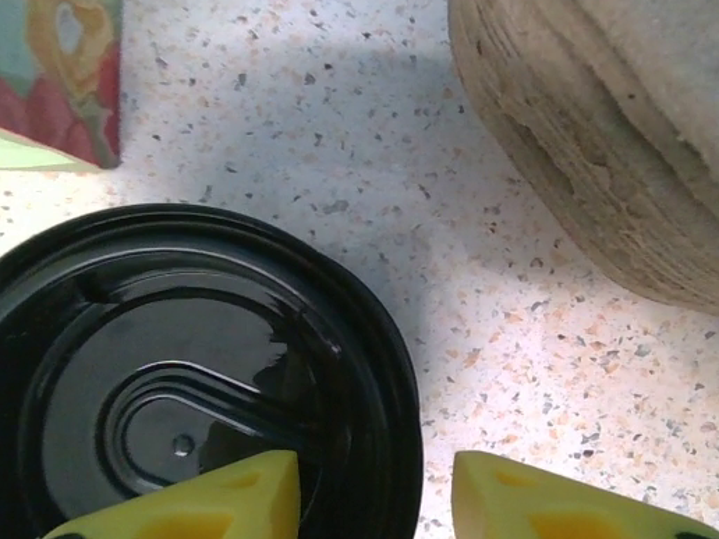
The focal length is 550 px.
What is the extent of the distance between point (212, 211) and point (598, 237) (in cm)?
7.2

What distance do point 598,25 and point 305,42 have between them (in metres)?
0.109

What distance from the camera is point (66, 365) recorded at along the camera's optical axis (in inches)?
4.24

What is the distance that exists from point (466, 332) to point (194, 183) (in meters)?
0.091

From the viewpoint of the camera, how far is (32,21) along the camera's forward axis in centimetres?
12.4

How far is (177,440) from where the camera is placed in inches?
4.35

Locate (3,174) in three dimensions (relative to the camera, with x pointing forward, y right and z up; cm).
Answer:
(16.4, -10.7, 2.9)

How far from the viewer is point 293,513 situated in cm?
8.7

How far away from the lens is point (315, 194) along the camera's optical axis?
160mm

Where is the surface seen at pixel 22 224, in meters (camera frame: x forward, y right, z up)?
(0.164, -0.101, 0.013)

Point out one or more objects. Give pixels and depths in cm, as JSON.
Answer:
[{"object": "top lid", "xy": [170, 380], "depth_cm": 11.0}, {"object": "pulp cup carrier", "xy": [644, 102], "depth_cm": 6.8}]

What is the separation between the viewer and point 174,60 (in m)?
0.162

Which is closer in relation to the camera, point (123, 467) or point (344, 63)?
point (123, 467)

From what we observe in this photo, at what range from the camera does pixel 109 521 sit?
0.067 meters

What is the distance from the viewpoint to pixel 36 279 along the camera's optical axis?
3.71 inches

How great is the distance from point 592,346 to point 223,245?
11.3cm

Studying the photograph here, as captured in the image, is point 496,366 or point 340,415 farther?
point 496,366

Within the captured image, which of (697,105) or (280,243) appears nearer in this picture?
(697,105)
